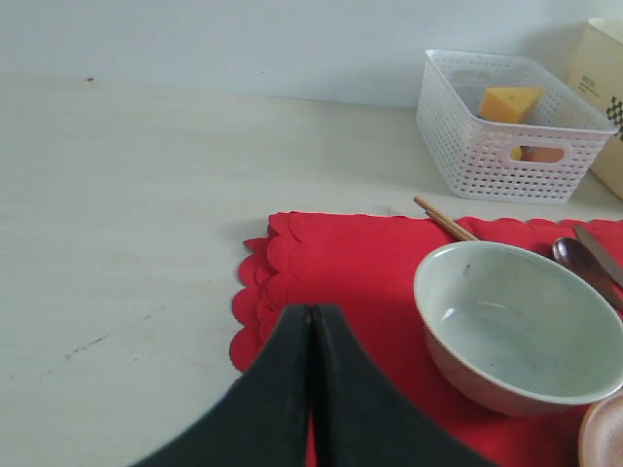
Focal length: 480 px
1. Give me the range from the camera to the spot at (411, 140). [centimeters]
59.8 centimeters.
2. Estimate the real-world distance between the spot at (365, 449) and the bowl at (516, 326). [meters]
0.326 meters.
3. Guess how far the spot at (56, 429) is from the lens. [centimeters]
26.5 centimeters.
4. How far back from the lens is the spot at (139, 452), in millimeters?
260 millimeters.
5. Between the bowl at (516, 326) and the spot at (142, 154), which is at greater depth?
The spot at (142, 154).
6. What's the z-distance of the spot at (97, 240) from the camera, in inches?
15.4 inches.
